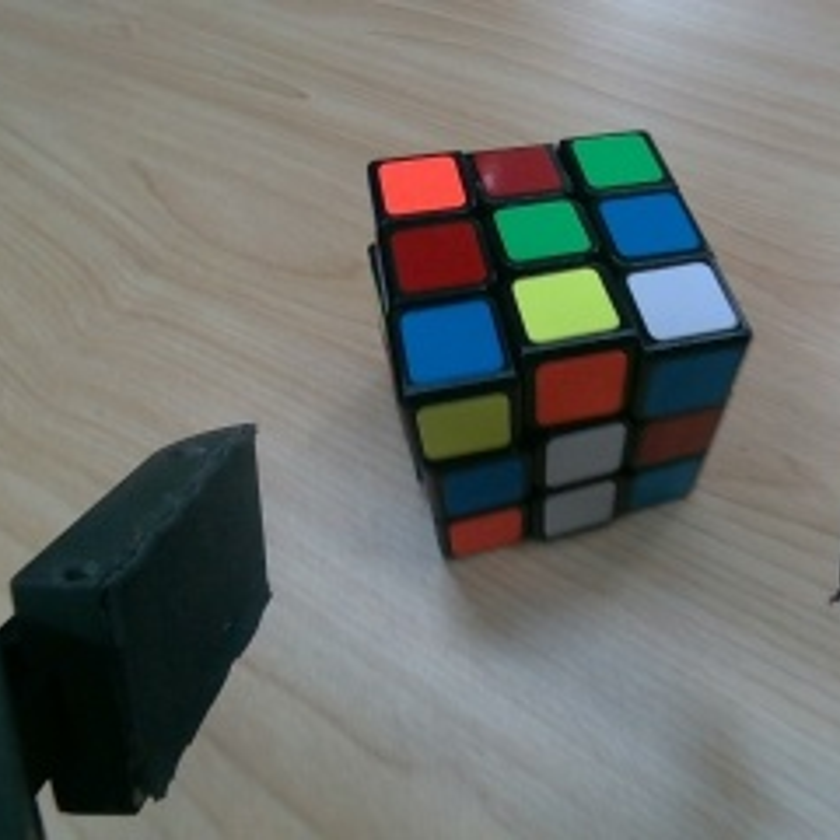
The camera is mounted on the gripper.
Input: Quick one: is the cube under 20 millimetres wide?
Output: No
Input: What depth does the camera see the cube at? Report lengths in mm.
Output: About 117 millimetres
